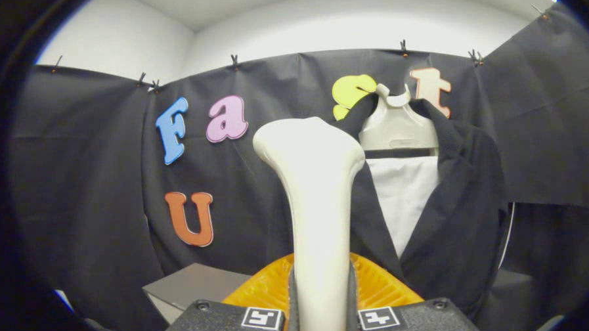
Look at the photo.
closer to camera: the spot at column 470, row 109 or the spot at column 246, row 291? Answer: the spot at column 246, row 291
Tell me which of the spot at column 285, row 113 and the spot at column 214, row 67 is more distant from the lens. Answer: the spot at column 214, row 67
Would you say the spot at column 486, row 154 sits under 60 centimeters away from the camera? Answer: yep
